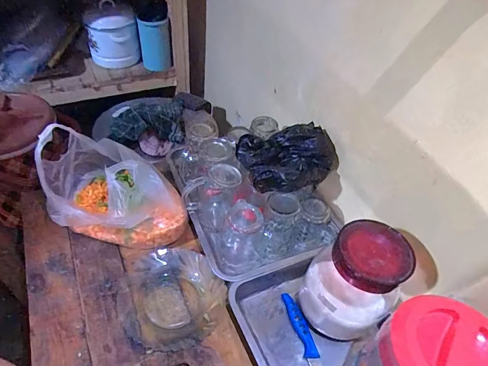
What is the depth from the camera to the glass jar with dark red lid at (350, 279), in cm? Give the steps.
Edge pixels: (400, 233), (312, 328)
True size parallel to the image plane ≈ 20.3 cm
Size in the image = sqrt((400 - 312)^2 + (328 - 233)^2) = 129 px
Focal length ≈ 340 px
Distance = focal length * true size / size in the image = 340 * 20.3 / 129 = 53.5 cm
